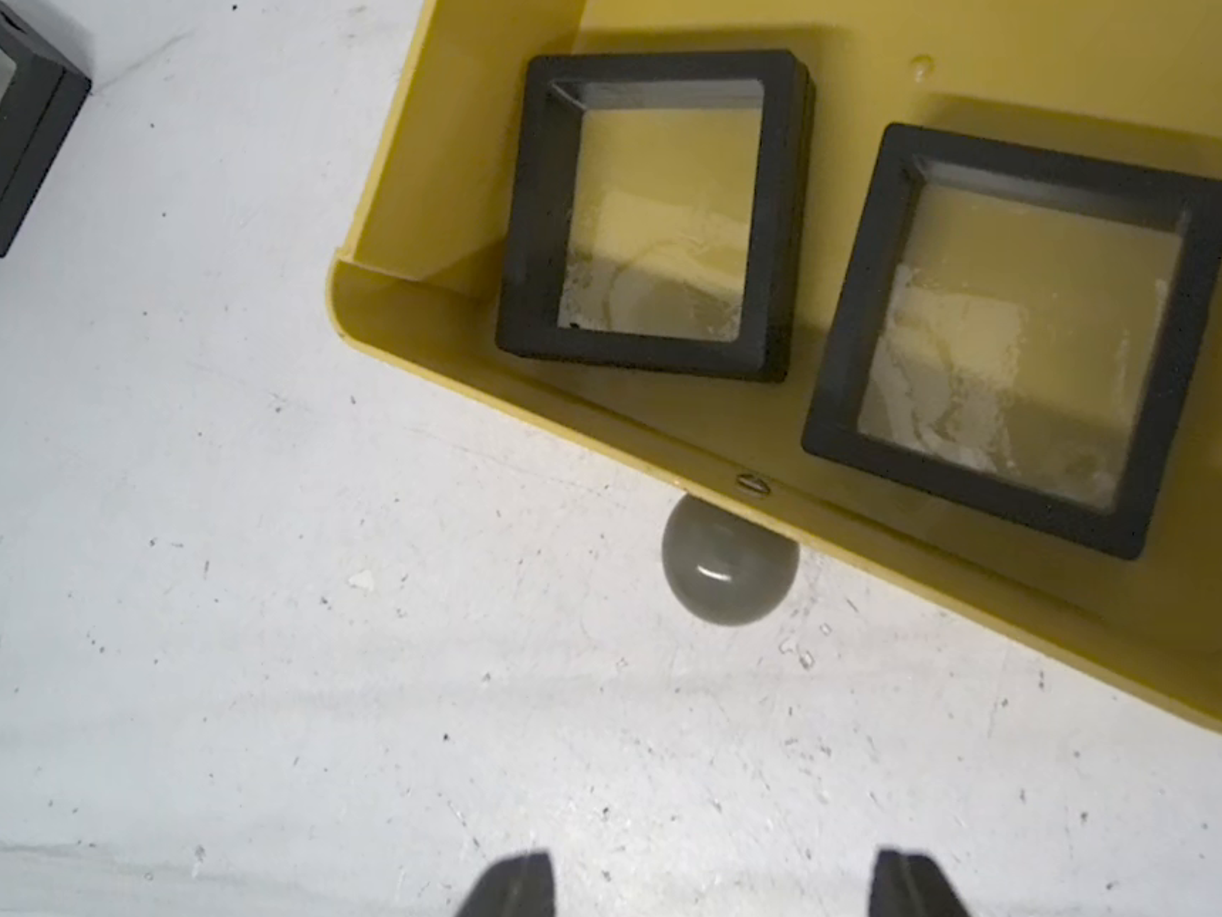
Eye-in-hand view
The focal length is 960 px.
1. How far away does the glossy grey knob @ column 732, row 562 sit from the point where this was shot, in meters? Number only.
0.193
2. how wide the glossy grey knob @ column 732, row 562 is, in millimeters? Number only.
27
